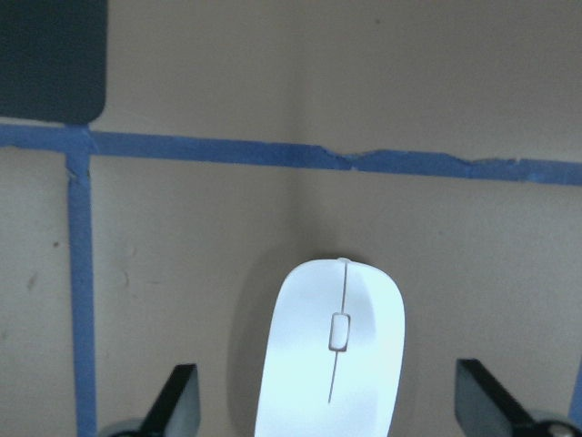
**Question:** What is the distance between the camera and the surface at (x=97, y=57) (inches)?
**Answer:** Approximately 6.6 inches.

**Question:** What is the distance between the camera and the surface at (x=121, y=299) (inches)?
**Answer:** Approximately 7.5 inches.

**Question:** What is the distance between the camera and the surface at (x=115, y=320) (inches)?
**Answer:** Approximately 7.6 inches.

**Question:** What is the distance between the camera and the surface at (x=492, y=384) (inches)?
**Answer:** Approximately 4.9 inches.

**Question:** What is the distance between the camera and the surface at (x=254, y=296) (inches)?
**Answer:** Approximately 7.5 inches.

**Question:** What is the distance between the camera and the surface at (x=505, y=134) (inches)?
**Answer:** Approximately 6.9 inches.

